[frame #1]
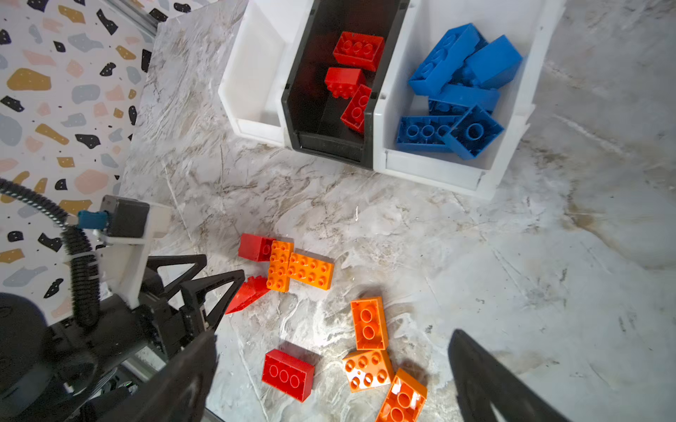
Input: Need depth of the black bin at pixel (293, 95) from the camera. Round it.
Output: About 29 cm.
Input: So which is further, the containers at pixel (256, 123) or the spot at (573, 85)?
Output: The containers at pixel (256, 123).
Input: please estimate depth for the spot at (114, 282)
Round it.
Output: About 22 cm.
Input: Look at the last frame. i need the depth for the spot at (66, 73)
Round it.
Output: About 53 cm.
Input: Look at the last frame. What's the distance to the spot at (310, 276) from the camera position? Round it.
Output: About 31 cm.
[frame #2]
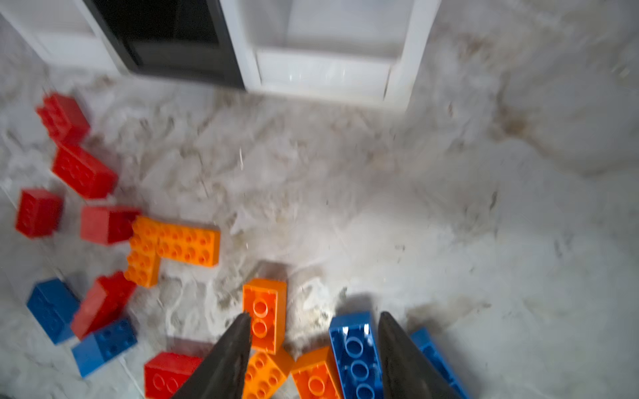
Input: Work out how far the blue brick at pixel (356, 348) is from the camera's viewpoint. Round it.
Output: About 16 cm.
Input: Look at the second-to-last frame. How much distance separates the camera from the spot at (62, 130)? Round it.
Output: About 53 cm.
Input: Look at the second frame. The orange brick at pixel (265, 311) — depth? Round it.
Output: About 18 cm.
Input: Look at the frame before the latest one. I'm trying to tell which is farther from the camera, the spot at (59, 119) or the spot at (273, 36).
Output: The spot at (59, 119).
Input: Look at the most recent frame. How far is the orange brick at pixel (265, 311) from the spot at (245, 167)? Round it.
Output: About 12 cm.
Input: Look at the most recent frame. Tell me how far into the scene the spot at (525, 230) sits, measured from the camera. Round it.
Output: About 15 cm.
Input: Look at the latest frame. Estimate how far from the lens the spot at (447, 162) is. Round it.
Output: About 17 cm.
